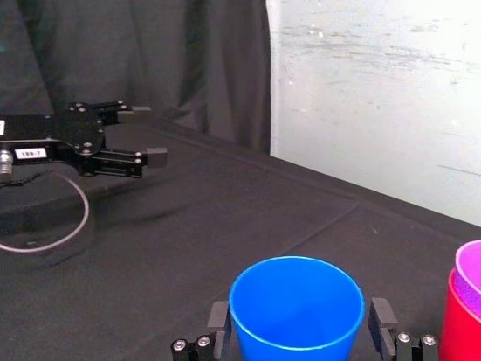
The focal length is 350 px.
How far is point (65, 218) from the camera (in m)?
0.38
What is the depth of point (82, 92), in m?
0.69
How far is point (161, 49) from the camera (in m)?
0.74
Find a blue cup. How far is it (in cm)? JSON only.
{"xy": [297, 307], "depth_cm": 20.3}
